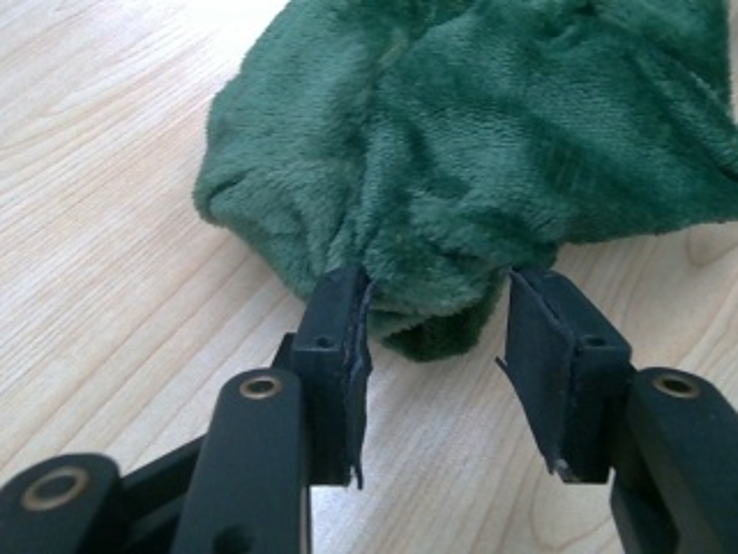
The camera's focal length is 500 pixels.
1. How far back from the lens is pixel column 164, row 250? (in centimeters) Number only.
17.4
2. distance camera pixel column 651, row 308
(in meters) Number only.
0.151
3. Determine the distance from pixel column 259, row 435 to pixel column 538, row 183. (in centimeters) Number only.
8.5
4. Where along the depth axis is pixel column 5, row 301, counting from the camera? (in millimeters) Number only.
170
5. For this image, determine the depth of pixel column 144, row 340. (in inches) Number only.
6.3
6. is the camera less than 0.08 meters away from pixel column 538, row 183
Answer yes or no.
No
